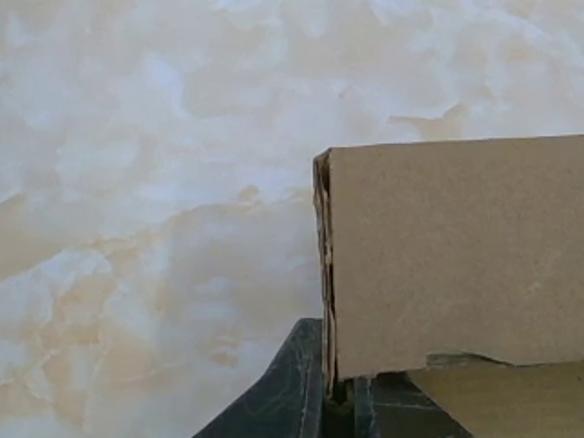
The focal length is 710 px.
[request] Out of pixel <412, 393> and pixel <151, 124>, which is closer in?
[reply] pixel <412, 393>
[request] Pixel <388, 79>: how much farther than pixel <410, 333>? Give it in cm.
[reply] Roughly 14.1 centimeters.
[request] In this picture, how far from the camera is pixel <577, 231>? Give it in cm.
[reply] Close to 11.5 centimeters.
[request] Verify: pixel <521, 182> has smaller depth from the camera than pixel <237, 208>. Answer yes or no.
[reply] Yes
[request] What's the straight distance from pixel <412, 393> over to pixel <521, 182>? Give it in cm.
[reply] Best guess: 4.4 centimeters.
